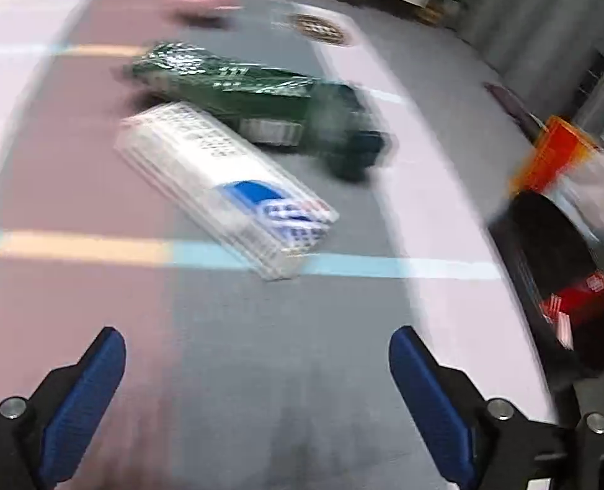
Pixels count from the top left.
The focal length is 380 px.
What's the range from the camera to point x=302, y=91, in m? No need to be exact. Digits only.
0.25

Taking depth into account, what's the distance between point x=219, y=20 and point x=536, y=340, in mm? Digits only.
448

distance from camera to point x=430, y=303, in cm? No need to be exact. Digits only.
25

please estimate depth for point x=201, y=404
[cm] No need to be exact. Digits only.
16

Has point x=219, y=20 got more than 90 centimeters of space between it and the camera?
no

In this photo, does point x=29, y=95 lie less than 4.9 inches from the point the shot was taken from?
no

